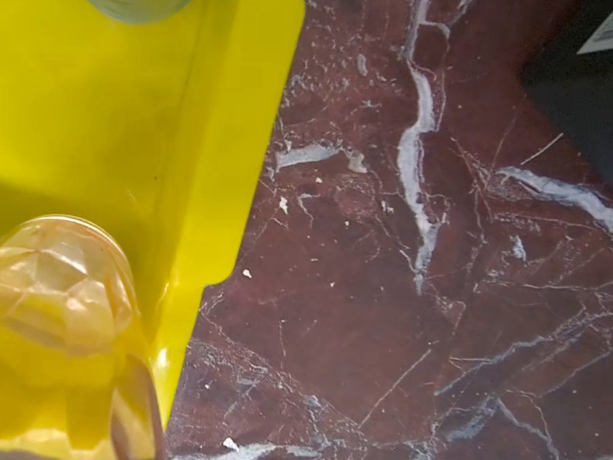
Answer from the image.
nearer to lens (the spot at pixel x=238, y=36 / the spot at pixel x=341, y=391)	the spot at pixel x=238, y=36
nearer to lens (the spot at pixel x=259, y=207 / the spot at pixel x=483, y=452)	the spot at pixel x=259, y=207
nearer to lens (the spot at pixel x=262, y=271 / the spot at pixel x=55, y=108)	the spot at pixel x=55, y=108
